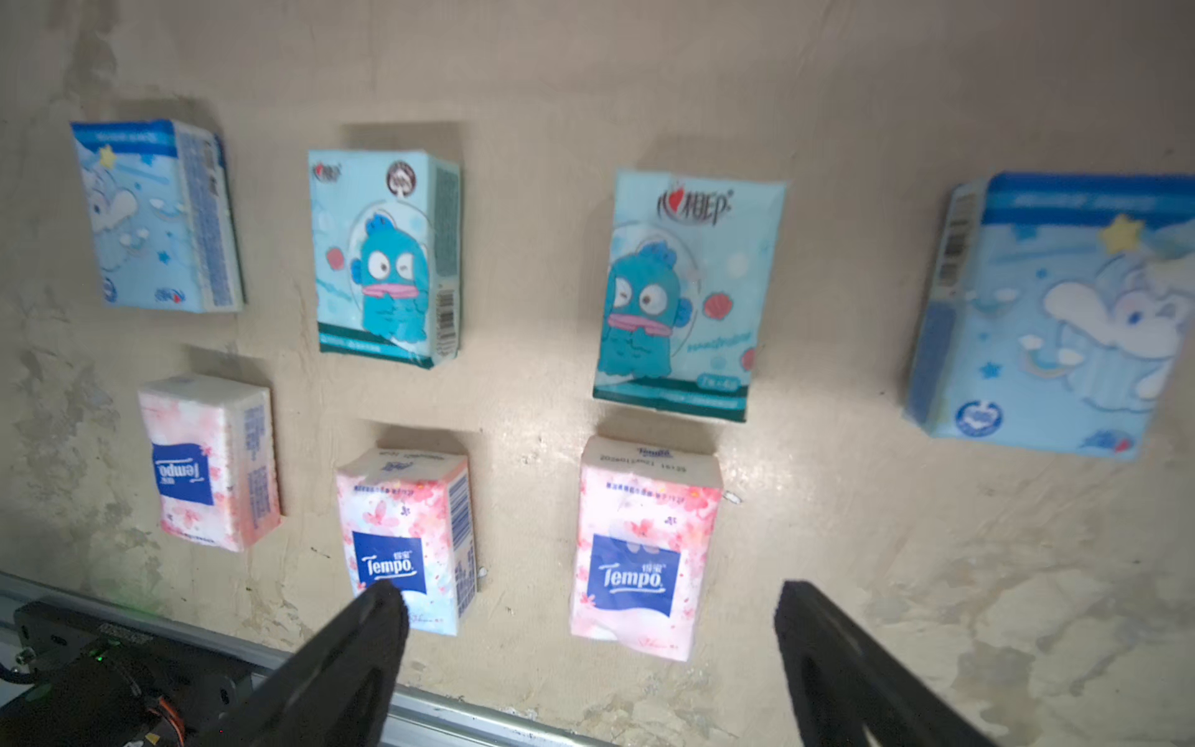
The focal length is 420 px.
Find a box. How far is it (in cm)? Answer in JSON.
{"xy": [1055, 320], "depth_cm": 11.6}
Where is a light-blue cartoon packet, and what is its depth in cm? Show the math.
Pixel: (694, 229)
Opposite edges: (607, 280), (763, 303)
Span in pixels = √((763 − 607)² + (303 − 280)²) = 158 px
Physical span ≈ 5.1 cm
Distance = focal length × physical span / span in pixels = 420 × 5.1 / 158 = 13.6 cm
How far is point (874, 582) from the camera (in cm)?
17.2
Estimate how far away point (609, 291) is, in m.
0.142
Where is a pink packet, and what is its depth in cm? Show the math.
Pixel: (649, 491)
Opposite edges: (622, 643), (657, 448)
Span in pixels = √((657 − 622)² + (643 − 448)²) = 198 px
Physical span ≈ 7.5 cm
Distance = focal length × physical span / span in pixels = 420 × 7.5 / 198 = 15.9 cm
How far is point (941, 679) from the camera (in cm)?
17.5
